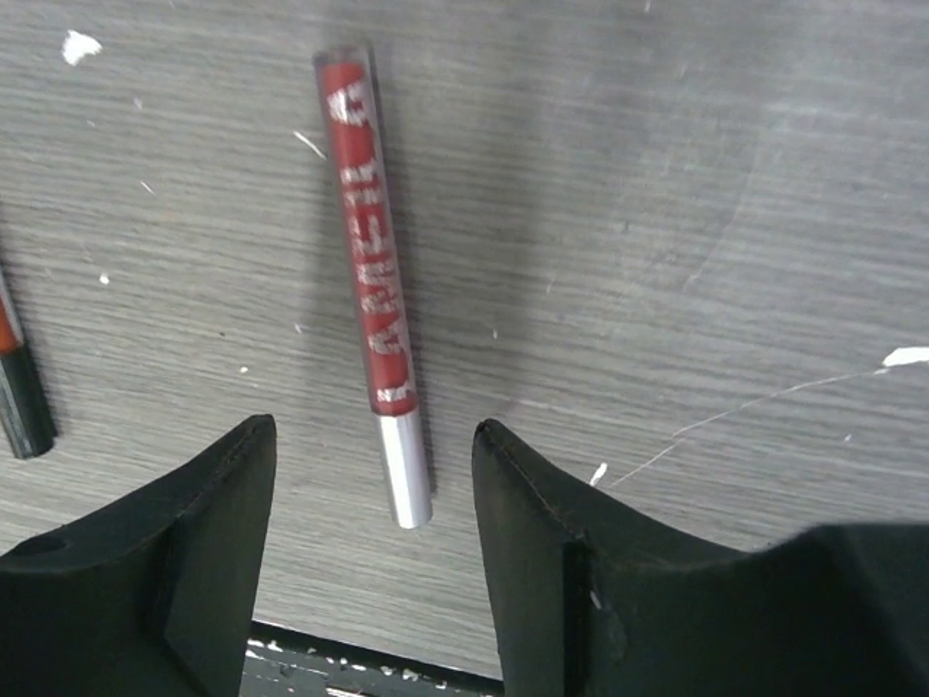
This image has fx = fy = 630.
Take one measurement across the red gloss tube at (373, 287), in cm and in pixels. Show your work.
Real size: about 1.2 cm
Edges: (354, 291), (400, 284)
Apparent size = sqrt((400 - 354)^2 + (291 - 284)^2) = 47 px
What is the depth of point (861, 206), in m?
0.14
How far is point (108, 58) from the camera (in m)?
0.16
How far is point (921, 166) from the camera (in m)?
0.14
